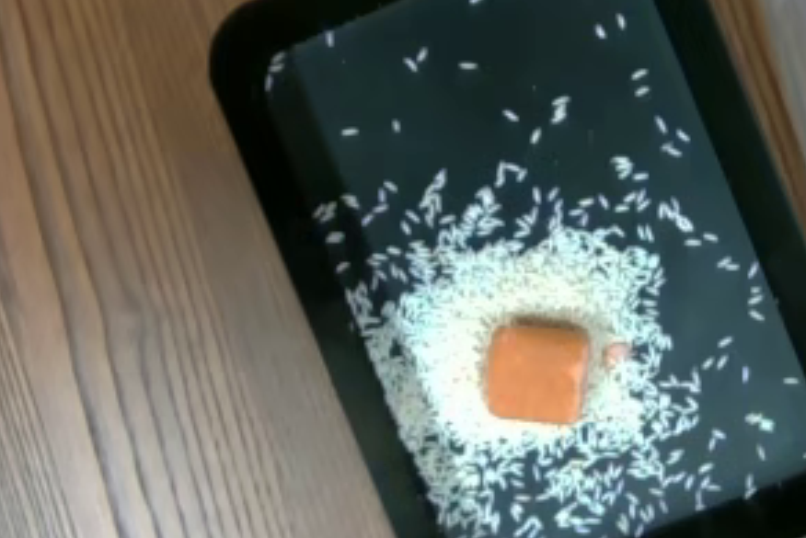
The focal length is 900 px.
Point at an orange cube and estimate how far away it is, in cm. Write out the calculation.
Location: (536, 362)
Edge pixels: (486, 366), (584, 377)
Size in pixels = √((584 − 486)² + (377 − 366)²) = 99 px
Physical size ≈ 3.9 cm
Depth = focal length × physical size ÷ size in pixels = 900 × 3.9 ÷ 99 = 35.5 cm
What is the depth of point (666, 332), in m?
0.38
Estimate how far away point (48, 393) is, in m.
0.40
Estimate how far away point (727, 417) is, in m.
0.38
